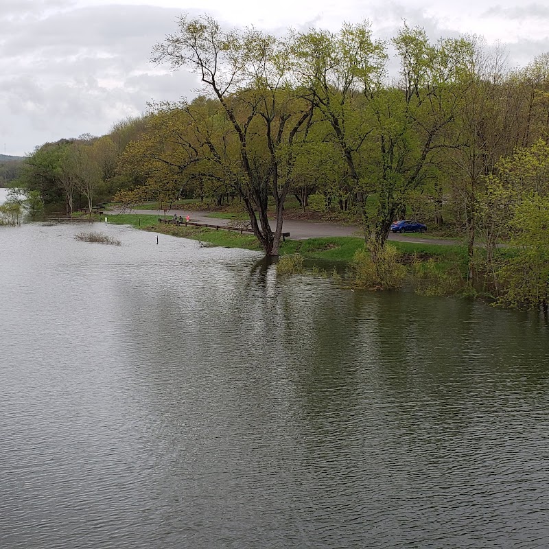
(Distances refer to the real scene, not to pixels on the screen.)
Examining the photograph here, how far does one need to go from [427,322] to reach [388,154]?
14321 millimetres

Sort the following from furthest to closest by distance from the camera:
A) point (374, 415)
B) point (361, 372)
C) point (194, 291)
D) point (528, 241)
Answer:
1. point (194, 291)
2. point (528, 241)
3. point (361, 372)
4. point (374, 415)

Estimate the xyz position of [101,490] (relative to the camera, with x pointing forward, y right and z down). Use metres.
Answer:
(12.55, -3.32, 4.15)

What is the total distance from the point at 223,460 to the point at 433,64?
2919 cm

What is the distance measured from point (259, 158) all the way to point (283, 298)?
53.1 ft

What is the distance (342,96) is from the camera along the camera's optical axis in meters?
38.5

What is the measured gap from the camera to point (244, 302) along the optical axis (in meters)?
30.8

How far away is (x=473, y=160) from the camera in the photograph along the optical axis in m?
32.2

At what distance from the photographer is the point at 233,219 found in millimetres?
51719

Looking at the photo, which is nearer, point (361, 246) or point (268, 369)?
point (268, 369)

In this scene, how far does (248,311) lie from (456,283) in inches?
437

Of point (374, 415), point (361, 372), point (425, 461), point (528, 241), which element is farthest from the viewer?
point (528, 241)

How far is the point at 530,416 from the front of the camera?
16297mm

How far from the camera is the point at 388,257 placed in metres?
32.7

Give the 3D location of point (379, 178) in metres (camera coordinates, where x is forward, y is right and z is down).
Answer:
(37.44, 6.05, -5.49)

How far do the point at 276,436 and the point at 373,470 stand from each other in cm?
265

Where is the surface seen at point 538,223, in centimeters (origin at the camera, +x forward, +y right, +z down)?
(2561, 1036, -201)

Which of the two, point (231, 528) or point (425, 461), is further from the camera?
point (425, 461)

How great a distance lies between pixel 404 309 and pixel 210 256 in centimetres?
2271

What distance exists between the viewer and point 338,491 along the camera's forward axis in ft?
41.3

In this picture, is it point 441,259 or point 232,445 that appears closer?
point 232,445

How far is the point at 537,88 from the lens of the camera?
1622 inches

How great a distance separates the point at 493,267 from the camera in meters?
29.6
